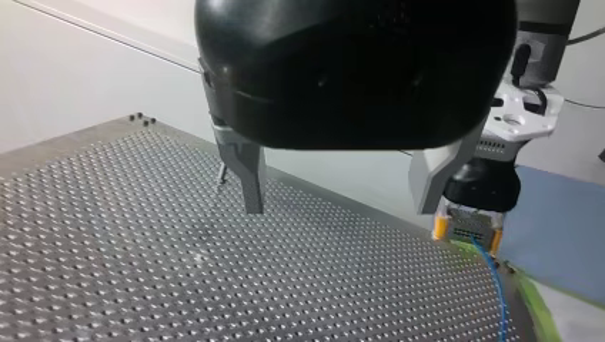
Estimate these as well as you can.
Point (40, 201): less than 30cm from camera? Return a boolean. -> false
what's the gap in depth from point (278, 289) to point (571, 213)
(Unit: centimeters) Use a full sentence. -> The extra depth of point (571, 213) over point (278, 289) is 57.3cm.
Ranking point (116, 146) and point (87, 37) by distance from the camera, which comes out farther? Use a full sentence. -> Comparing point (116, 146) with point (87, 37), the object at greater depth is point (87, 37).
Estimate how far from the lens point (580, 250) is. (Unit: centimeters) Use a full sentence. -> The distance from the camera to point (580, 250) is 102.3cm.
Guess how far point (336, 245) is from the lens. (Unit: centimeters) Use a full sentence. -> Looking through the camera, point (336, 245) is about 68.9cm away.
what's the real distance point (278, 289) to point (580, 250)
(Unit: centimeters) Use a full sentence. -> From point (278, 289) to point (580, 250) it is 83.3cm.
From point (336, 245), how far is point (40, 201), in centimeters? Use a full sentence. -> The direct distance between point (336, 245) and point (40, 201) works out to 41.1cm.
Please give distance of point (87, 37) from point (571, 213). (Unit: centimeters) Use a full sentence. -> The Euclidean distance from point (87, 37) to point (571, 213) measures 147.4cm.
